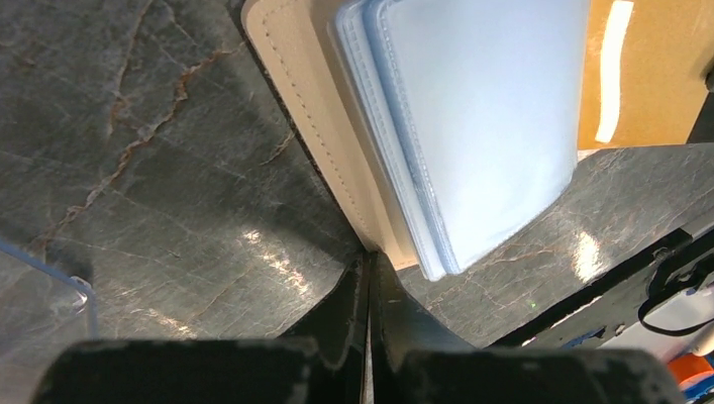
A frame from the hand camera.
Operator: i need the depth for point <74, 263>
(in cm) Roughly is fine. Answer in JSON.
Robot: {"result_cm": 10}
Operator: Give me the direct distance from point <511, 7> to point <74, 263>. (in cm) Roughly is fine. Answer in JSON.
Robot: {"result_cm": 12}
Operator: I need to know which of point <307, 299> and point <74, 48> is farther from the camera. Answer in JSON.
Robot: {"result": "point <307, 299>"}
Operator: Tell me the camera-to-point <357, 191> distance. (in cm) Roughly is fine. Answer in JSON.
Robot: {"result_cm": 12}
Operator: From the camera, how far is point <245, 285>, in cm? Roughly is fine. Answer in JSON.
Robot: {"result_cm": 13}
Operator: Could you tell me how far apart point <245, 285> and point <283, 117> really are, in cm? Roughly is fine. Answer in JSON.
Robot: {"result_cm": 6}
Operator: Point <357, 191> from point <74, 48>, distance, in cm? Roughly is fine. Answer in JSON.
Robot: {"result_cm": 7}
